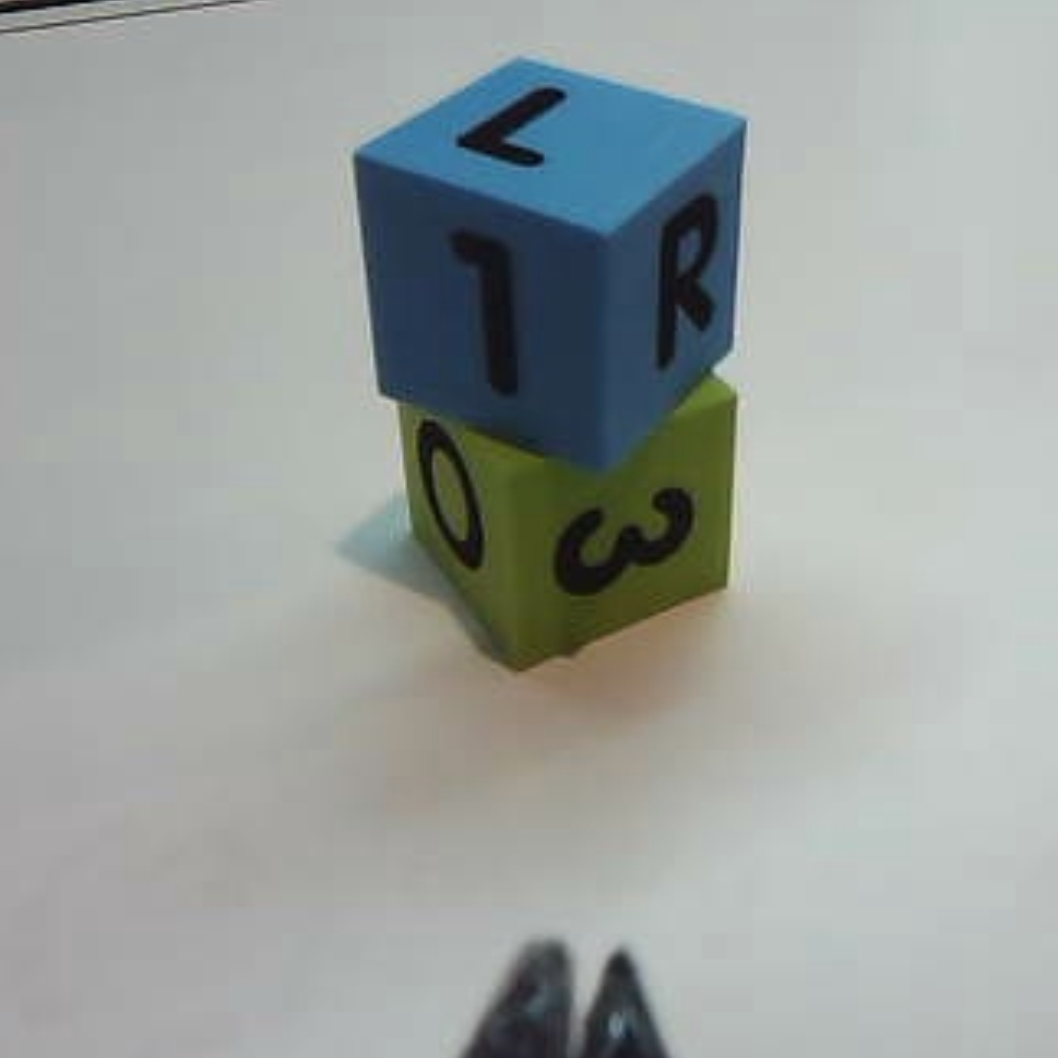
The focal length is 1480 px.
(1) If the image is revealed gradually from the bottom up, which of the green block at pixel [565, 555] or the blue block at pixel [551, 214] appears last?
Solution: the blue block
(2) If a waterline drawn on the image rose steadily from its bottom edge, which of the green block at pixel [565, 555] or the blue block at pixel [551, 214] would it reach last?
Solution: the blue block
